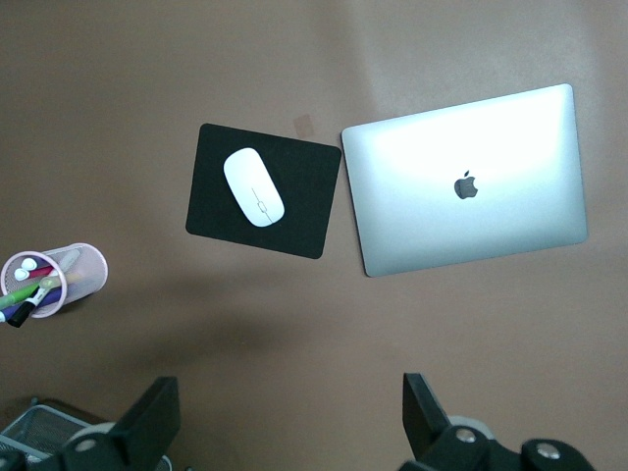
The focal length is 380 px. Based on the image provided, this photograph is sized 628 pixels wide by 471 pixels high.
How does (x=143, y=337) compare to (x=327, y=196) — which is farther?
(x=143, y=337)

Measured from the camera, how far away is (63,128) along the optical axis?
559mm

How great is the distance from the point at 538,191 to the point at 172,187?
51.2 centimetres

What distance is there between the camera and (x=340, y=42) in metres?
0.509

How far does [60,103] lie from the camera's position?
55.4cm

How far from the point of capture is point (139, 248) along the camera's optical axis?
57.4 centimetres

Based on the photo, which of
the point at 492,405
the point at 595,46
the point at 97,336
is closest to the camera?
the point at 595,46

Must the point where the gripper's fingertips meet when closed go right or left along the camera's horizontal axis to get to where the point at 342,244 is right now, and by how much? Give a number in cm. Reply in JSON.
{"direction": "right", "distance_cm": 4.7}

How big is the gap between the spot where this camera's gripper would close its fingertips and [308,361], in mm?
428

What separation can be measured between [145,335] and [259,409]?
21.3 centimetres

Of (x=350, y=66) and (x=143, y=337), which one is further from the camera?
(x=143, y=337)

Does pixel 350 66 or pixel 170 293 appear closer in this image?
pixel 350 66

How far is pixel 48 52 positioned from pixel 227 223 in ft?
1.170

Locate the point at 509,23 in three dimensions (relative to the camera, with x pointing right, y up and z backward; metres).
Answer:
(0.249, 0.280, -0.487)

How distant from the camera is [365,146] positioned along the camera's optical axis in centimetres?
51.7

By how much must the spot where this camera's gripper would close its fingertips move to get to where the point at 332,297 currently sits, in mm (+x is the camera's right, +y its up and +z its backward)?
(32, -23, -393)

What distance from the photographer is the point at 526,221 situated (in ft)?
1.682

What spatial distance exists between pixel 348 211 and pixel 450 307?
20.1 centimetres

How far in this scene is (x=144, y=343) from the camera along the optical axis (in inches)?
23.41

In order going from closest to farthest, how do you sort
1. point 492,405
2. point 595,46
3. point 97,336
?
point 595,46 < point 492,405 < point 97,336

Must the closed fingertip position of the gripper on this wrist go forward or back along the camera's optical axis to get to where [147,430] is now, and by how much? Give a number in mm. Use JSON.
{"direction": "back", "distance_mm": 42}

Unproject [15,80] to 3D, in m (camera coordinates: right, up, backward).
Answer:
(-0.444, 0.234, -0.556)

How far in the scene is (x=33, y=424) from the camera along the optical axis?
60.0 centimetres

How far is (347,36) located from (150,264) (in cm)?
43.3

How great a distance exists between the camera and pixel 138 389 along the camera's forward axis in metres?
0.606

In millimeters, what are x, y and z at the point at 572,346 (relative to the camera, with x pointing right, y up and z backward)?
(363, -152, -536)

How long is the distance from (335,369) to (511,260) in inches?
11.77
